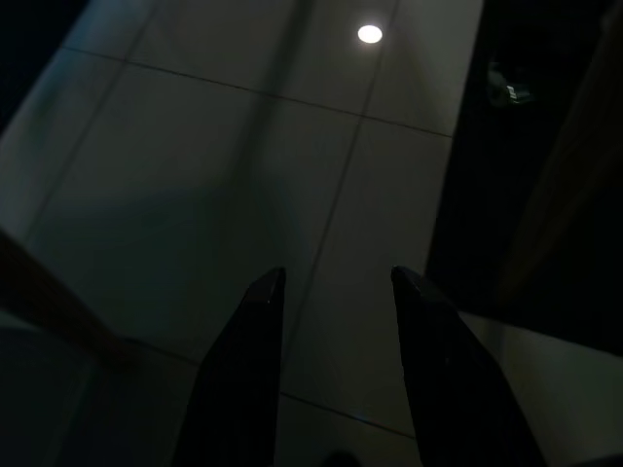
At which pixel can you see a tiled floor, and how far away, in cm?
(x=244, y=176), 81.0 cm

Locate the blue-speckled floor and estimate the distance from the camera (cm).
not in frame

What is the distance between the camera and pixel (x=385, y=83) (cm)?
85.6

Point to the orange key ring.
orange key ring not found

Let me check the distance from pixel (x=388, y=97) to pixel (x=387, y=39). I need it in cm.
15.6

